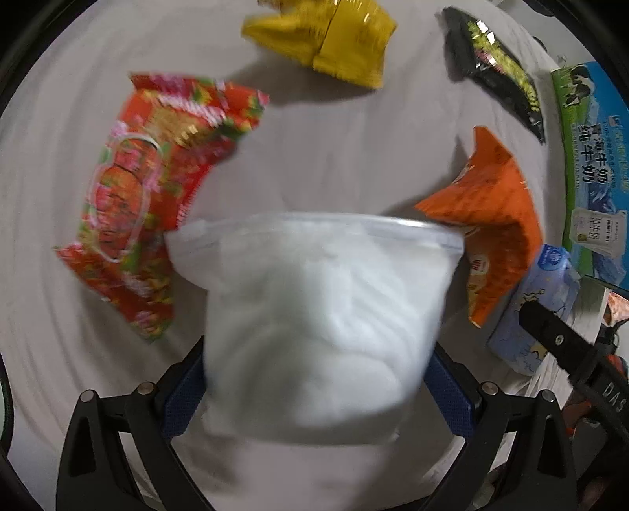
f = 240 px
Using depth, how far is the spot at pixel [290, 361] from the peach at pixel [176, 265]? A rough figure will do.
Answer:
There isn't a peach in this view.
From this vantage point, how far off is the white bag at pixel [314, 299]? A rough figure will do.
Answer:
8 centimeters.
